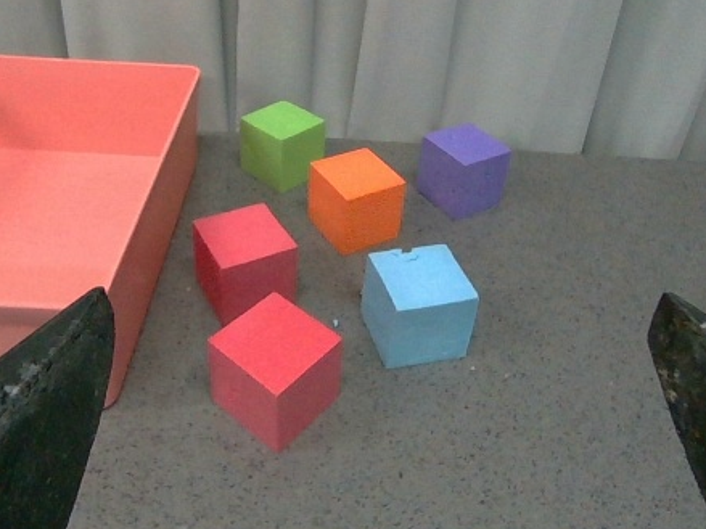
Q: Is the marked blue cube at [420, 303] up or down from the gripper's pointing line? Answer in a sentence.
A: Go down.
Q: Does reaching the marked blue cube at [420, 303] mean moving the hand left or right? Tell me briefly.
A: Hmm, right.
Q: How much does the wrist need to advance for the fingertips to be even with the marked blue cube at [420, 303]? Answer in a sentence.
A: That'd be 9.8 in.
